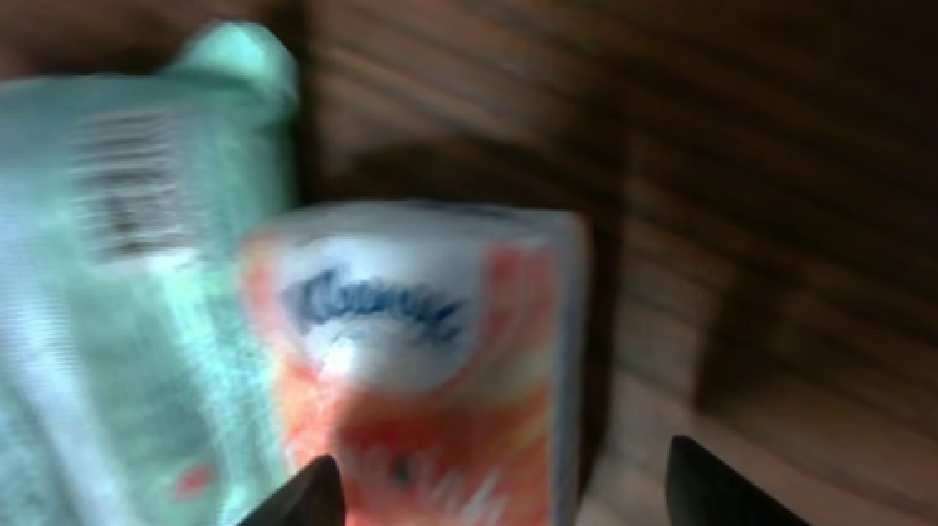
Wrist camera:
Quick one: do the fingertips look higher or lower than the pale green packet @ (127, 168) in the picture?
lower
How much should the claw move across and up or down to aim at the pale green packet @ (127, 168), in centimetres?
5.7 cm left; 5.5 cm up
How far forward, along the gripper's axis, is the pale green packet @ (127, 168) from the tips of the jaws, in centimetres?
1.3 cm
